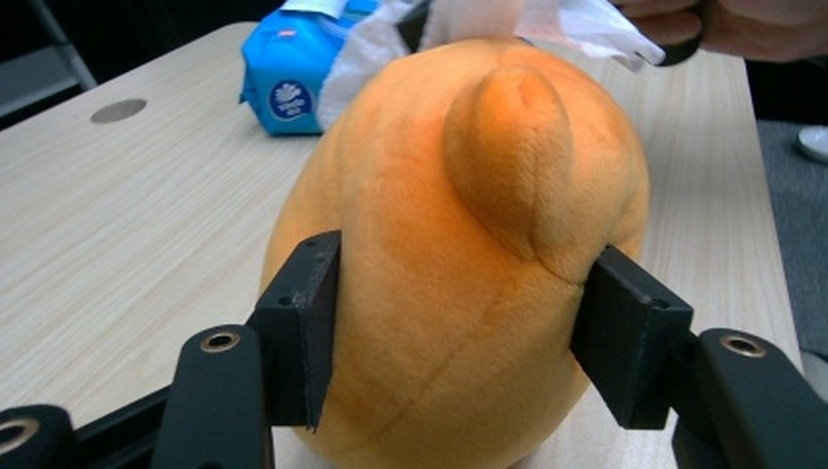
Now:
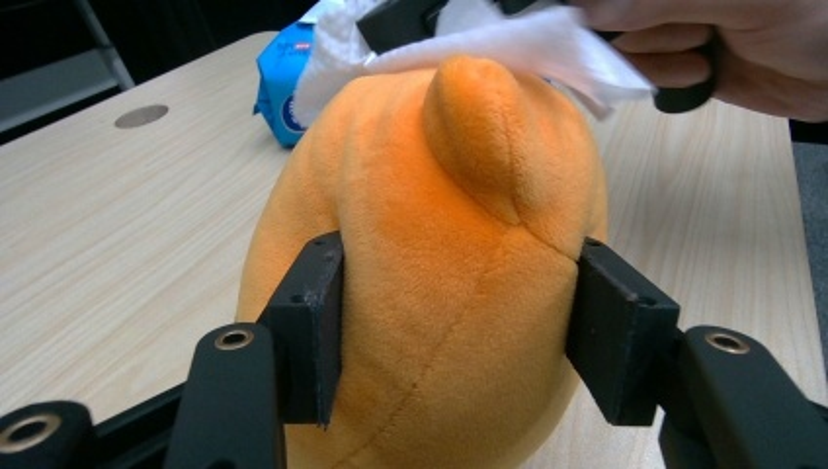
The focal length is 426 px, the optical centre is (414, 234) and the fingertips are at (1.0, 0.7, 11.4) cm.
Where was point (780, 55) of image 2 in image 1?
[762, 7]
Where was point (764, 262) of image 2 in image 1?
[734, 216]
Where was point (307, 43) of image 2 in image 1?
[292, 30]
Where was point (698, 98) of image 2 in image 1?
[687, 52]
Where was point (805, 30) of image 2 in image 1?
out of view
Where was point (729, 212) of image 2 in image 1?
[703, 166]
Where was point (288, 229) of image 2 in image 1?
[309, 218]
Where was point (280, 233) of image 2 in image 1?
[302, 221]
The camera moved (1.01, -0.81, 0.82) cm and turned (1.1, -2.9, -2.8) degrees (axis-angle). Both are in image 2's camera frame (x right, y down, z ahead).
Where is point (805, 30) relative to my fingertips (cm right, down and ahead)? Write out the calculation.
In image 1: out of view, so can't triangulate
Depth by eye ≈ 13.8 cm
Right of the camera ≈ 12.8 cm
Down from the camera ≈ -6.7 cm
From the fingertips = (right, down, depth) − fingertips = (12.8, -6.7, 13.8) − (1.0, 0.7, 11.4) = (11.8, -7.4, 2.4) cm
Would closing now pinch that exact spot? no
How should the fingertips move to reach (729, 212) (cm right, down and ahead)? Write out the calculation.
In image 1: (703, 166)
Lens distortion: small, but the parallax is too slight for a reliable depth
Depth by eye ≈ 23.1 cm
Right of the camera ≈ 17.3 cm
Down from the camera ≈ -1.3 cm
From the fingertips = (right, down, depth) − fingertips = (17.3, -1.3, 23.1) − (1.0, 0.7, 11.4) = (16.3, -2.0, 11.7) cm
Would closing now pinch that exact spot? no
